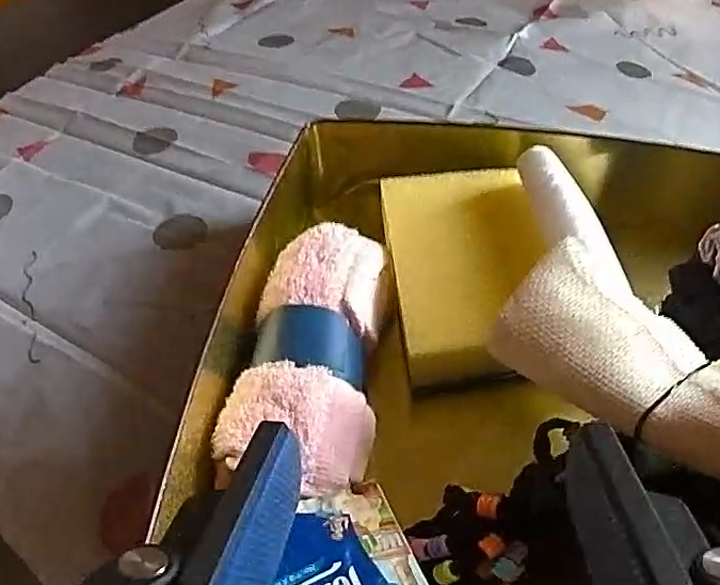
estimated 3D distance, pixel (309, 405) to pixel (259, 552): 0.121 m
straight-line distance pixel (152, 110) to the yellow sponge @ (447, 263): 0.273 m
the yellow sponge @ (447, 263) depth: 0.268 m
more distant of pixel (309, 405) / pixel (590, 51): pixel (590, 51)
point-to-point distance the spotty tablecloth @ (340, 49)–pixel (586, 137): 0.259 m
